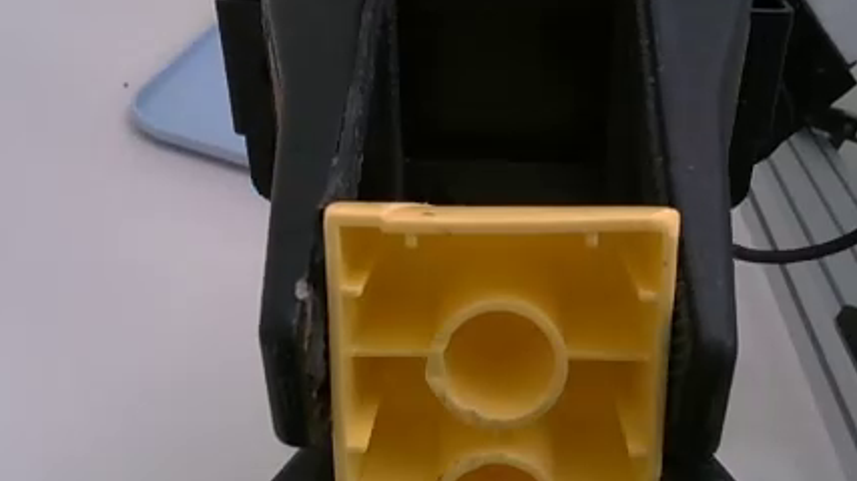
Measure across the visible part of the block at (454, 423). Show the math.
Physical size ~ 3.1 cm
Opposite edges: (334, 423), (663, 423)
Apparent size = 663 - 334 = 329 px
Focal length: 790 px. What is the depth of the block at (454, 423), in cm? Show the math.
Depth = focal length * physical size / apparent size = 790 * 3.1 / 329 = 7.4 cm
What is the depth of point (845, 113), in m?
0.859
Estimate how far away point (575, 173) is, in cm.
14.6
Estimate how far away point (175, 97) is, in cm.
54.7
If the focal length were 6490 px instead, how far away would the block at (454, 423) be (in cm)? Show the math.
Depth = focal length * physical size / apparent size = 6490 * 3.1 / 329 = 61.2 cm
